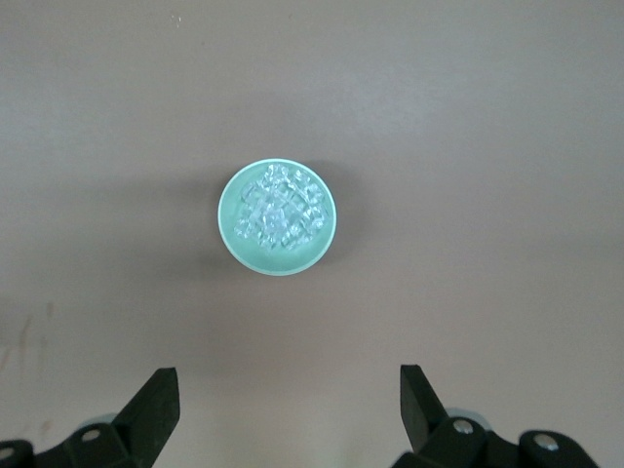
- How far does the hand need to go straight ahead to be even with the bowl located at (237, 244)?
- 289 millimetres
- What planar move lines the claw up with the bowl located at (237, 244), no forward motion?
- 78 millimetres left; 16 millimetres up
